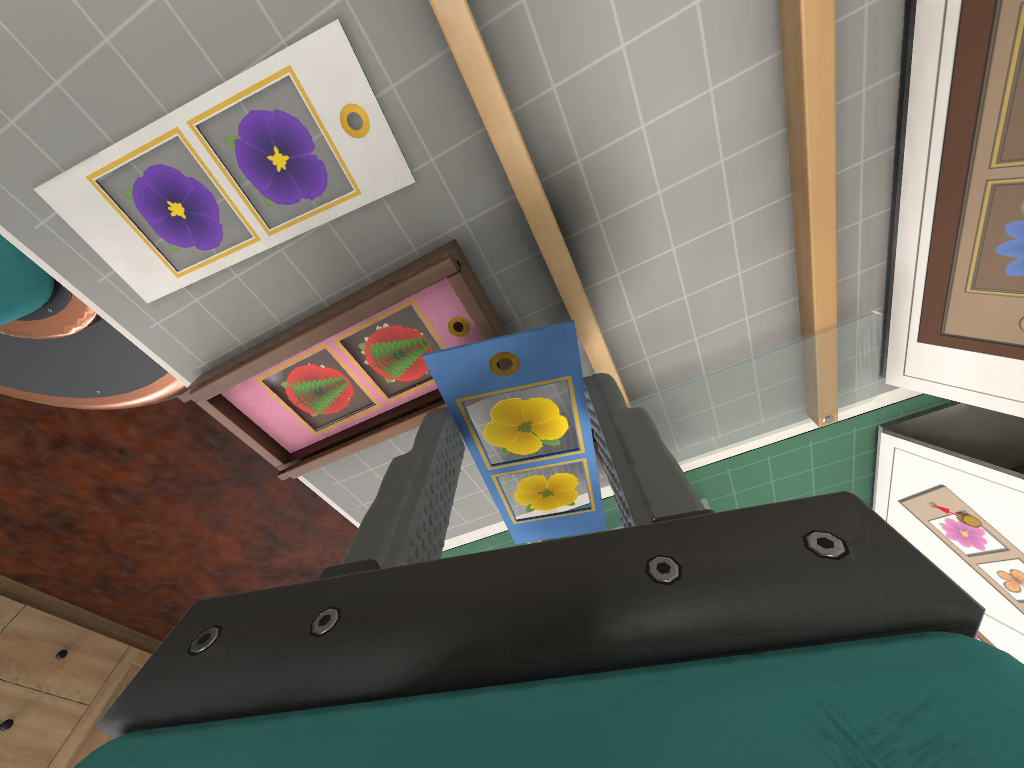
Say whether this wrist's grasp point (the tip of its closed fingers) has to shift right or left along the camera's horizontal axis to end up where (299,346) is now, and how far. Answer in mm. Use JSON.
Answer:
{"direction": "left", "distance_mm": 94}

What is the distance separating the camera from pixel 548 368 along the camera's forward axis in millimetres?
135

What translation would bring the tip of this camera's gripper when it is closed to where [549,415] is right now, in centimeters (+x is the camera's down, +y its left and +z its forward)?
(0.1, -1.1, -0.1)

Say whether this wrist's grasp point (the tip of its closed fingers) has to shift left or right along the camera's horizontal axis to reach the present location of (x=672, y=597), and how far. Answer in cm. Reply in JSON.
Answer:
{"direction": "right", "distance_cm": 1.7}

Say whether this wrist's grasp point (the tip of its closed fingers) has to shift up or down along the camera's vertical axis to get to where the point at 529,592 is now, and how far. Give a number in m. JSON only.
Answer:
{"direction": "down", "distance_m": 0.018}

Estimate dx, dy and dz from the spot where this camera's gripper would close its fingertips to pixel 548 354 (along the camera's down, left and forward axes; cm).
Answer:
(-2.1, -0.8, -2.1)

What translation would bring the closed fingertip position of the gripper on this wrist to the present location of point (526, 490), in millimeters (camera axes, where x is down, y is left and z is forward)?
(38, -3, 32)

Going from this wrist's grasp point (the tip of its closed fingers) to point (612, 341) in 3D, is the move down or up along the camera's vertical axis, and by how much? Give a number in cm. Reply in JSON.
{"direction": "up", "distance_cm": 3.3}

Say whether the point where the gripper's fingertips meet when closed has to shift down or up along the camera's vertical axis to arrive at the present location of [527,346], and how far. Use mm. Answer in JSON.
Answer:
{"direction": "up", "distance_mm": 24}

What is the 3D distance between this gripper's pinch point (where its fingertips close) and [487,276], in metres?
0.066

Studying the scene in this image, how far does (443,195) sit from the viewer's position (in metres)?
0.158

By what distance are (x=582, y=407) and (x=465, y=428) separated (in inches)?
1.79

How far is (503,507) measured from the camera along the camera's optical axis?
0.631 ft

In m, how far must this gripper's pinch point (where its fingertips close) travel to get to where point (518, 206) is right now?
0.084

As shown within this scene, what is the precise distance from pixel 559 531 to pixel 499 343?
0.127m

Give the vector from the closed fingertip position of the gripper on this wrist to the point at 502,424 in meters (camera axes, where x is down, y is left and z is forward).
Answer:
(0.004, 0.007, 0.001)

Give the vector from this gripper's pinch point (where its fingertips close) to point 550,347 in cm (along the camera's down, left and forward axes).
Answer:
(-2.3, -0.9, -2.3)

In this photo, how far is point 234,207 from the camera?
0.156m

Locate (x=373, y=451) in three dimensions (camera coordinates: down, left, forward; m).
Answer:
(0.040, 0.083, 0.237)
